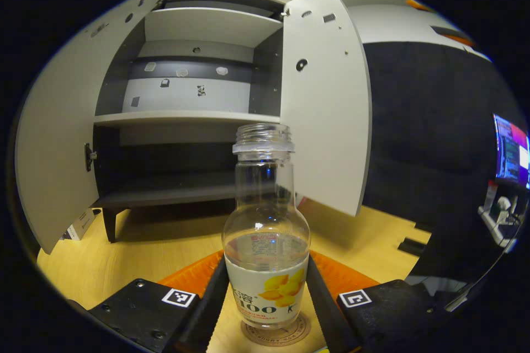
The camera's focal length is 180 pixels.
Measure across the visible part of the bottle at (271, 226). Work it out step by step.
Real size ~ 5.3 cm
Edges: (224, 226), (308, 226)
Apparent size = 308 - 224 = 84 px
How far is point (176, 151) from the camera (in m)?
0.52
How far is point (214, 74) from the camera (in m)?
0.54
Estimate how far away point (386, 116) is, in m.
0.83
